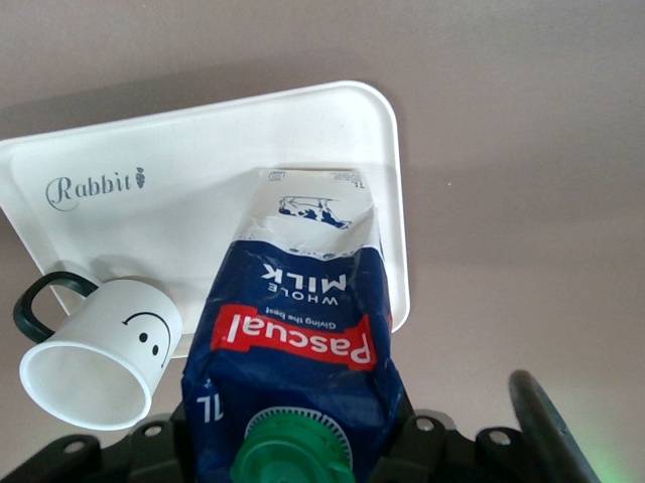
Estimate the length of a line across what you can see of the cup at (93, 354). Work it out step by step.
True size ≈ 11.2 cm
Edge pixels: (84, 427), (102, 285)
Size in the image = √((102 − 84)² + (427 − 285)²) = 143 px
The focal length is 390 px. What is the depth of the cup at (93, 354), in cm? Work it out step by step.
Depth = focal length × true size ÷ size in the image = 390 × 11.2 ÷ 143 = 30.5 cm
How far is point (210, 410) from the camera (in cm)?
12.1
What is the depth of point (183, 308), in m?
0.36
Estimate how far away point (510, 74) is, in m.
0.26
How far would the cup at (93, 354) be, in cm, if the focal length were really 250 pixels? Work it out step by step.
Depth = focal length × true size ÷ size in the image = 250 × 11.2 ÷ 143 = 19.6 cm
